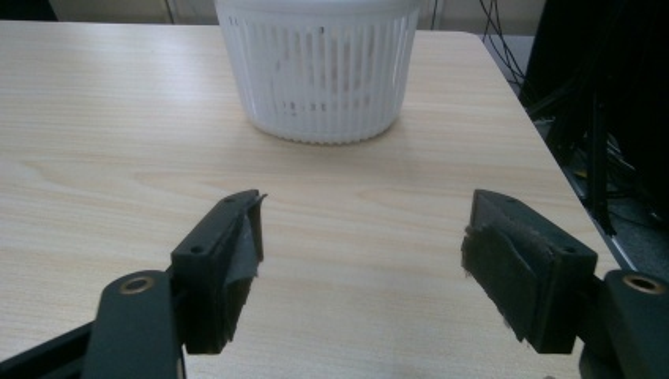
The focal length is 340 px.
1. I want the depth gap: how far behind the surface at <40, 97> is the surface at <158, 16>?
1.252 m.
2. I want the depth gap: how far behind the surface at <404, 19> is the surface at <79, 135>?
0.060 m.
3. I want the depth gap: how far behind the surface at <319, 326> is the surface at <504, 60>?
1.336 m.
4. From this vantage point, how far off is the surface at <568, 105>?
1.122 m.
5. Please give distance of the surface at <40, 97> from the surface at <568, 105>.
1.335 m.
